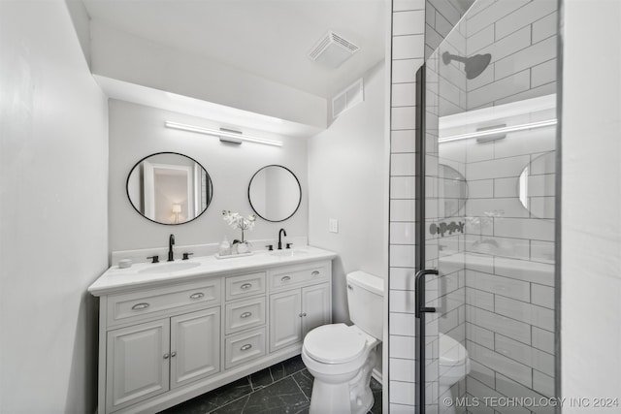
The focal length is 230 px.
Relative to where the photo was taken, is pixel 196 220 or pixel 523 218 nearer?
pixel 523 218

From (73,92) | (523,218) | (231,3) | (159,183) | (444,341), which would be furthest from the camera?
(159,183)

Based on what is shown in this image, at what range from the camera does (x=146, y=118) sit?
184 cm

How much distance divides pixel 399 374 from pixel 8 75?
1707 mm

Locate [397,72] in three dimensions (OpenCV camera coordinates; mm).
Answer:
(398, -618, 1064)

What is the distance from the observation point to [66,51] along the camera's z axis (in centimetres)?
101

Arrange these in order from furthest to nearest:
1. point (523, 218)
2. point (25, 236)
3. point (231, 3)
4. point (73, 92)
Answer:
point (231, 3), point (73, 92), point (25, 236), point (523, 218)

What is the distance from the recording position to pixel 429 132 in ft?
3.26

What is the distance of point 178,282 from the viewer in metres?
1.49

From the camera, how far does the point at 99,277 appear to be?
4.76 ft

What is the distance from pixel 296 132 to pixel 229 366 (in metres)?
2.07

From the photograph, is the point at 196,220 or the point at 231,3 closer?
the point at 231,3

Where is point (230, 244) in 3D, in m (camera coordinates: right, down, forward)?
(-0.74, 0.35, 2.15)

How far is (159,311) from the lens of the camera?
143 cm

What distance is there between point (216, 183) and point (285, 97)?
1.00 m

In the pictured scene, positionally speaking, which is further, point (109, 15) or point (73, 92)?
point (109, 15)

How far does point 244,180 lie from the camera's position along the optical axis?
2.28m

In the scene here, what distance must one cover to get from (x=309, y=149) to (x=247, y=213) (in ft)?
3.23

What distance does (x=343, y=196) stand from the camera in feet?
6.79

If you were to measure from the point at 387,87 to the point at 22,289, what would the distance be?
4.90 ft

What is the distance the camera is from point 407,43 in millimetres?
1052

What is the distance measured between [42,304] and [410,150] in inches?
59.0

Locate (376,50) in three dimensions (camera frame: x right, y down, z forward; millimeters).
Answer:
(474, -1114, 1657)
